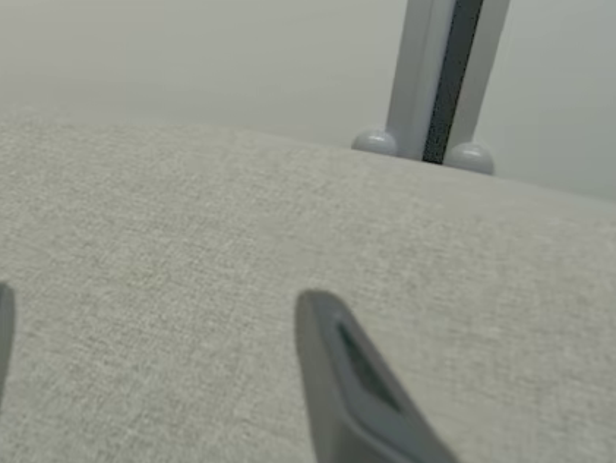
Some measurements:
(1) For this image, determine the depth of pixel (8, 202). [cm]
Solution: 26.2 cm, roughly.
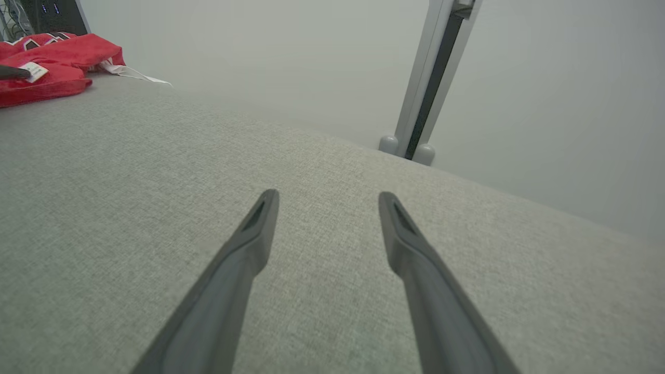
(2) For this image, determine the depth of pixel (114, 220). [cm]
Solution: 15.3 cm, roughly.
